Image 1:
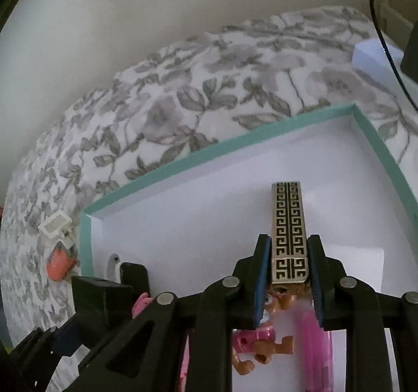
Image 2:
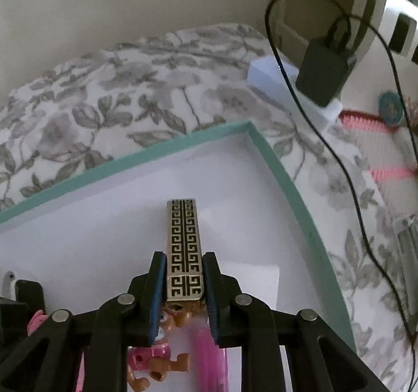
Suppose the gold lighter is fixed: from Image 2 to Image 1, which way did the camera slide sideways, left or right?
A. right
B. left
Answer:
B
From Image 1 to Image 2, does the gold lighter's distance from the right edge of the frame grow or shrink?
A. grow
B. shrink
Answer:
A
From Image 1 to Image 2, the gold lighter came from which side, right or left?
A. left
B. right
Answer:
B
